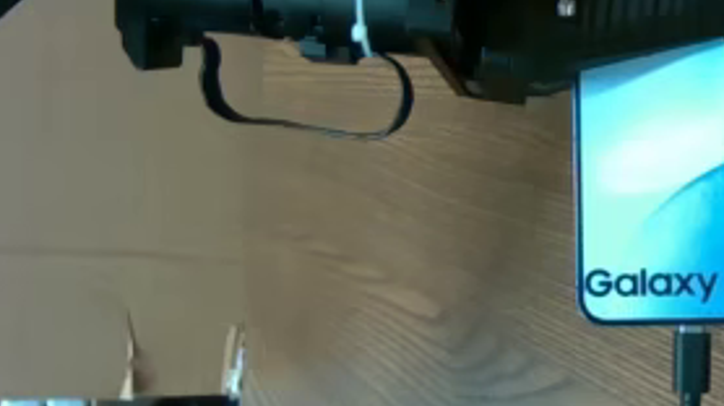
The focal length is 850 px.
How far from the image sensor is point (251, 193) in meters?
0.92

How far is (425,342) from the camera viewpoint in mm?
516

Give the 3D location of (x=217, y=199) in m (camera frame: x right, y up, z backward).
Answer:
(-0.143, 0.002, -0.920)

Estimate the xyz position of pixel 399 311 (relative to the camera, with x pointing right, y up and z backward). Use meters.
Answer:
(0.026, -0.071, -0.557)

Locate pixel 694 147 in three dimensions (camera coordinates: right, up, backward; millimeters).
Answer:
(107, 19, -260)

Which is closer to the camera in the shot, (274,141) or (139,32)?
(139,32)

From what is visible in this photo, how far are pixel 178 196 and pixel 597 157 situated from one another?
0.69 meters

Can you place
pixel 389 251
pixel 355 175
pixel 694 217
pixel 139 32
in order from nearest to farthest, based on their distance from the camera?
1. pixel 694 217
2. pixel 139 32
3. pixel 389 251
4. pixel 355 175

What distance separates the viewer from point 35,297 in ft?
2.87

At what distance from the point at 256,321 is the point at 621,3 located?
67.7 centimetres

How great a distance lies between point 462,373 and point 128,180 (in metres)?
0.52

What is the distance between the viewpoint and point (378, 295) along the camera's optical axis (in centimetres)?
58.7

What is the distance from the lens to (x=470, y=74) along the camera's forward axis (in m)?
0.27

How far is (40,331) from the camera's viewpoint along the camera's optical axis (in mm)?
879

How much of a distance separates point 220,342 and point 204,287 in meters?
0.06

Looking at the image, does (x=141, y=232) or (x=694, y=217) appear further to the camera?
(x=141, y=232)

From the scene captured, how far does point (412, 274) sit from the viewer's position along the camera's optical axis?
21.21 inches

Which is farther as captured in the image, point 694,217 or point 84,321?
point 84,321

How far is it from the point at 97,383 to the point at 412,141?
508 millimetres

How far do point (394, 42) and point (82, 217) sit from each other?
67.6 cm

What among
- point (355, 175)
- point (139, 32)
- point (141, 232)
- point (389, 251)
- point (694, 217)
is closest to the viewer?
point (694, 217)

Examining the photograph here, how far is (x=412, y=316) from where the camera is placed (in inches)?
21.06

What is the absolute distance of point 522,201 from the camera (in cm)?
42.2
